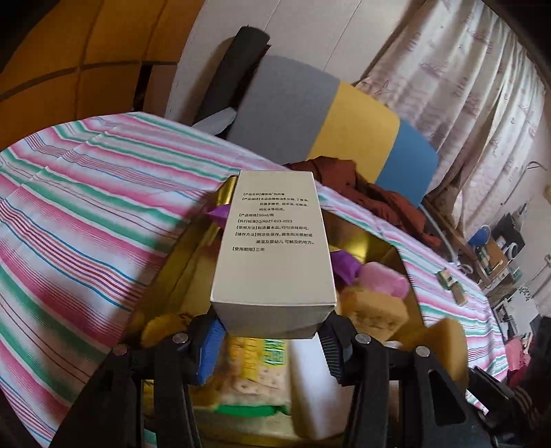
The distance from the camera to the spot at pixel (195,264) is 20 centimetres.
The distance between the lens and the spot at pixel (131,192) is 24 centimetres.
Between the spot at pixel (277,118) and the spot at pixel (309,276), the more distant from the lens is the spot at pixel (277,118).
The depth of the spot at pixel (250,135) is 86 centimetres.
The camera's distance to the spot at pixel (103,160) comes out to 26 centimetres.
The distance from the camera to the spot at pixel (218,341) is 9 centimetres.
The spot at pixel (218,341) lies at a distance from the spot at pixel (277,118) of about 94 centimetres.
